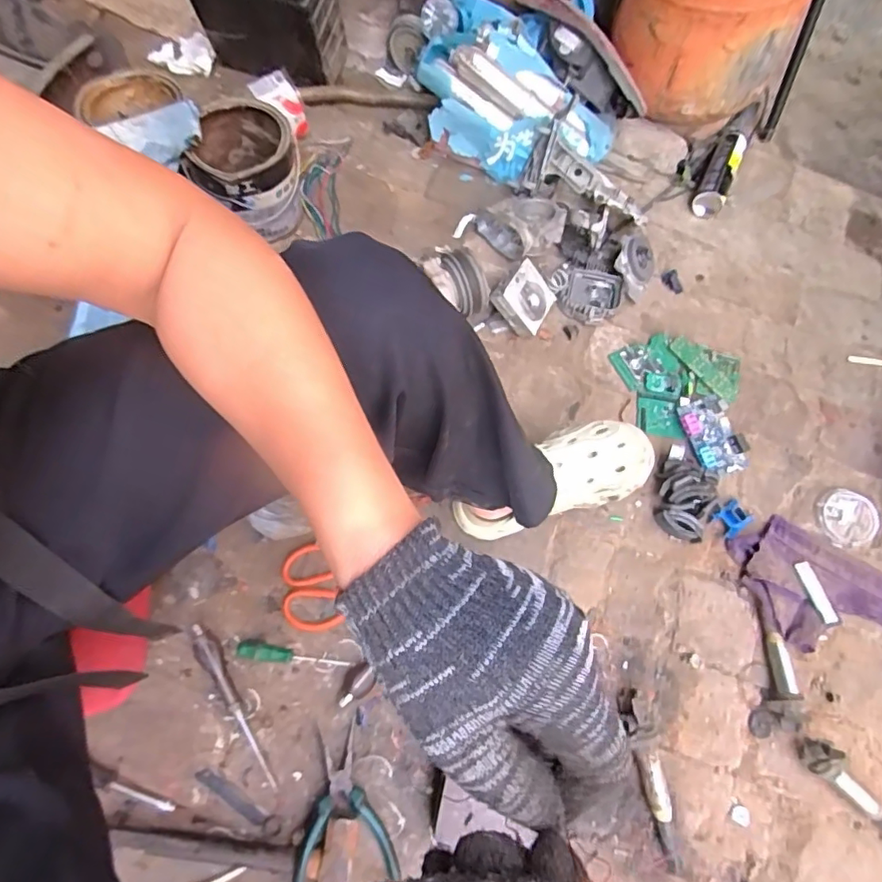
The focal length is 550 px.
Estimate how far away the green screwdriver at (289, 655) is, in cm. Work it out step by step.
Edges: (236, 645), (356, 663)
Physical span parallel to the image plane ≈ 15.5 cm
Apparent span = √((356 − 236)² + (663 − 645)²) = 121 px
Depth = focal length × physical span / apparent span = 550 × 15.5 / 121 = 70.5 cm
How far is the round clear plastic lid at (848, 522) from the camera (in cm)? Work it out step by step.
Edges: (817, 520), (881, 520)
Physical span parallel to the image plane ≈ 9.4 cm
Apparent span = 881 − 817 = 64 px
Depth = focal length × physical span / apparent span = 550 × 9.4 / 64 = 80.8 cm
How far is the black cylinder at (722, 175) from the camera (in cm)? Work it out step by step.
Edges: (735, 131), (701, 218)
Physical span parallel to the image plane ≈ 17.0 cm
Apparent span = √((735 − 701)² + (218 − 131)²) = 93 px
Depth = focal length × physical span / apparent span = 550 × 17.0 / 93 = 100.5 cm
